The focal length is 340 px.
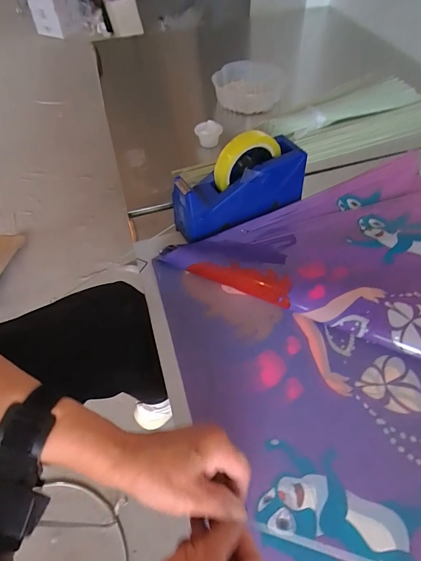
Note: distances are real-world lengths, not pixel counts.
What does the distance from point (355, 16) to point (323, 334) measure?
132.3 centimetres

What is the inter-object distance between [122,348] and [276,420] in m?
0.210

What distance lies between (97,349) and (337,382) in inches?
11.56

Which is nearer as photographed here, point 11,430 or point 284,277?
point 11,430

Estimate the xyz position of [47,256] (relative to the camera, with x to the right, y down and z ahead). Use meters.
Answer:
(-0.582, -0.084, 1.217)

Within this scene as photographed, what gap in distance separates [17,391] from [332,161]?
23.56 inches

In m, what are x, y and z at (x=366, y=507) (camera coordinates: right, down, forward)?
(0.146, 0.213, 0.319)

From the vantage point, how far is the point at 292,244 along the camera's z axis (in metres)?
0.491

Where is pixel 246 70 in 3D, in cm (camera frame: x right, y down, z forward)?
(8.0, -46.3, 75.0)

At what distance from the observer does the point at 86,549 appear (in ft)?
2.159

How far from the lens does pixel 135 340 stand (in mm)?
446

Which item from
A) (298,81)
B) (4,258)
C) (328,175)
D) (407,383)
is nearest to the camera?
(407,383)

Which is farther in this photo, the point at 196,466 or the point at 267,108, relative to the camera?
the point at 267,108

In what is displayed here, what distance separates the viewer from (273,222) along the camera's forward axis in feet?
1.681

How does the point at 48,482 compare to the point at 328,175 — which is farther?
the point at 48,482

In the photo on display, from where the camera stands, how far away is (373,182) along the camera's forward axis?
57.3 centimetres

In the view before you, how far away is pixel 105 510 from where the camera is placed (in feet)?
2.288

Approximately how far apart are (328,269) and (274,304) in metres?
0.085

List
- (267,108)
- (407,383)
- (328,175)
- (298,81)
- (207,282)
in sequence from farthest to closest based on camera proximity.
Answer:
(298,81), (267,108), (328,175), (207,282), (407,383)

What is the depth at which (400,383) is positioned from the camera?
38.4 cm

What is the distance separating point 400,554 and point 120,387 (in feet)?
1.114

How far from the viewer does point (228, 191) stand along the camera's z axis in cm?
47.8

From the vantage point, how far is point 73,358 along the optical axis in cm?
42.6
